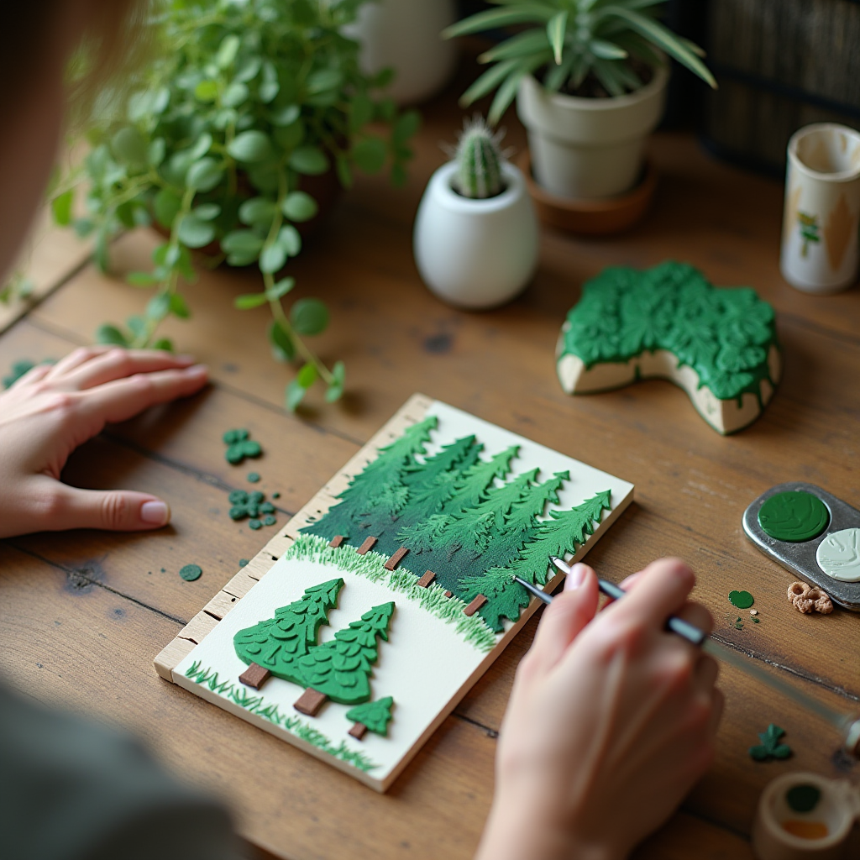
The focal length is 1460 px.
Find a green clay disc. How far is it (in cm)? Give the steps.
Pixel: (794, 516)
Endpoints: (758, 516), (829, 516)
Size in the image = 829 - 758 = 71 px
Actual size ≈ 3.8 cm
Distance = focal length × actual size / size in the image = 1460 × 3.8 / 71 = 78.1 cm
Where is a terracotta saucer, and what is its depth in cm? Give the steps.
Pixel: (591, 210)
Endpoints: (532, 200), (647, 207)
Size in the image = √((647 - 532)² + (207 - 200)²) = 115 px
Actual size ≈ 7.7 cm
Distance = focal length × actual size / size in the image = 1460 × 7.7 / 115 = 97.8 cm
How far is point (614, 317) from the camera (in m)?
0.882
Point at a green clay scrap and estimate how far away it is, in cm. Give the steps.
Pixel: (673, 339)
Endpoints: (568, 317), (780, 364)
Size in the image = √((780 - 568)² + (364 - 317)²) = 217 px
Actual size ≈ 12.8 cm
Distance = focal length × actual size / size in the image = 1460 × 12.8 / 217 = 86.1 cm
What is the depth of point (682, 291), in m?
0.890
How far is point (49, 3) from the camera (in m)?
0.576
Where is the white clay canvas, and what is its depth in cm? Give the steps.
Pixel: (400, 587)
Endpoints: (259, 725), (558, 453)
Size in the image = √((558 - 259)² + (725 - 453)²) = 404 px
Actual size ≈ 20.8 cm
Distance = focal length × actual size / size in the image = 1460 × 20.8 / 404 = 75.2 cm
